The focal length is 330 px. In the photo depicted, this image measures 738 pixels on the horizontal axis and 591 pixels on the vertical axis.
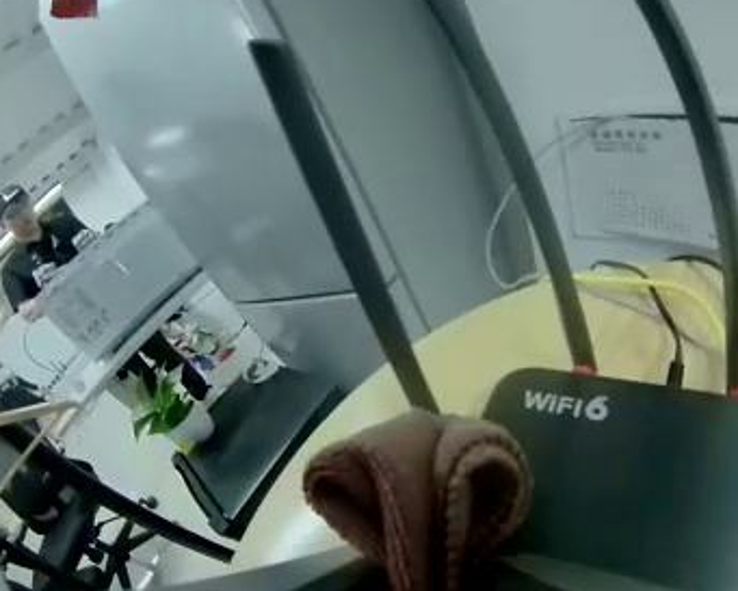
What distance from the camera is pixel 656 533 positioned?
0.211ft

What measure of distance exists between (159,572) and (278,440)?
49.75 inches

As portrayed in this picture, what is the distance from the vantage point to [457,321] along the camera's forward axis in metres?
0.291

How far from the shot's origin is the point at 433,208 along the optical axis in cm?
59.5

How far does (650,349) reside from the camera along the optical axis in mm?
167

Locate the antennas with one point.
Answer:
[700,124]

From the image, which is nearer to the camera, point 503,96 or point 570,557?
point 570,557

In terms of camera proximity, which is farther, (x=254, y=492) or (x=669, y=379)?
(x=254, y=492)

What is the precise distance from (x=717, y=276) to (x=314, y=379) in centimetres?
72.0

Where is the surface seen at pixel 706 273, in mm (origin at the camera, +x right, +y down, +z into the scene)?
(273, -37, 189)

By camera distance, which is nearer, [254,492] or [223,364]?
[254,492]

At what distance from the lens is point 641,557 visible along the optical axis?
0.200 feet

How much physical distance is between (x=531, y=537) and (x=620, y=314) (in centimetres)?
19.2

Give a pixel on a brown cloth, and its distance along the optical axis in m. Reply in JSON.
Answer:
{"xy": [414, 475], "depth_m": 0.077}

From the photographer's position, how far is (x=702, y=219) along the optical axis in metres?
0.326

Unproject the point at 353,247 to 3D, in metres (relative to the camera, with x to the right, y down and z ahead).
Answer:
(-0.005, -0.016, 0.111)

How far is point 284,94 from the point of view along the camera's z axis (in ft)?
0.315

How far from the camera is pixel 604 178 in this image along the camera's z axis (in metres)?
0.432

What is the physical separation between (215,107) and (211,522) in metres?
0.690
